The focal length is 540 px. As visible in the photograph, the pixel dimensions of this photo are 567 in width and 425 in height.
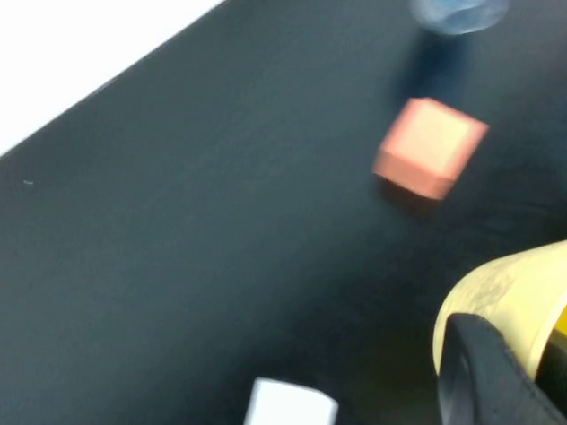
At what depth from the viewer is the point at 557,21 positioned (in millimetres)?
386

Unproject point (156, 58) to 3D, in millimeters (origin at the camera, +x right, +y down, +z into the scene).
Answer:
(-91, -111, 397)

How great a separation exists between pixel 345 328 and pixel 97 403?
5.88 inches

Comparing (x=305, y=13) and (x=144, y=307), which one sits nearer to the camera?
(x=144, y=307)

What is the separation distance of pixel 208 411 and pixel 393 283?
13.0cm

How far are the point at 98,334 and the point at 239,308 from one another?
8.5cm

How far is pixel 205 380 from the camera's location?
1.036ft

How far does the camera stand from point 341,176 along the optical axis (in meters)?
0.355

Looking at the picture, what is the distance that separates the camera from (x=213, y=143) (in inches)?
14.51

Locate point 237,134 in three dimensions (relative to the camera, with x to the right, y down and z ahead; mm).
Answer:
(-31, -53, 370)

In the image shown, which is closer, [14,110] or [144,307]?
[144,307]

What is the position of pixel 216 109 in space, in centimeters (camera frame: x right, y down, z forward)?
(-4.6, -7.1, 37.8)

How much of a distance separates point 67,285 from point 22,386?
0.063 m

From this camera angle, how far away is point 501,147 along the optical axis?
13.97 inches

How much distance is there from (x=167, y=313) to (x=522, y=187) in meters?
0.234

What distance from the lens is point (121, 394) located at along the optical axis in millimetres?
316

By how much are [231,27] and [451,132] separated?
0.605ft

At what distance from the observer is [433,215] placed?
0.342 metres

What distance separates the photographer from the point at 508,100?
1.202ft

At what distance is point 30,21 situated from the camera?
12.92 inches

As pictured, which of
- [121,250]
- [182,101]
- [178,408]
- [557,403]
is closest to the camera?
[557,403]

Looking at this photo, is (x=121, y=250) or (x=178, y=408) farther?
(x=121, y=250)

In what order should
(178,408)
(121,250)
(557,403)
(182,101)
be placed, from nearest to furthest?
(557,403), (178,408), (121,250), (182,101)
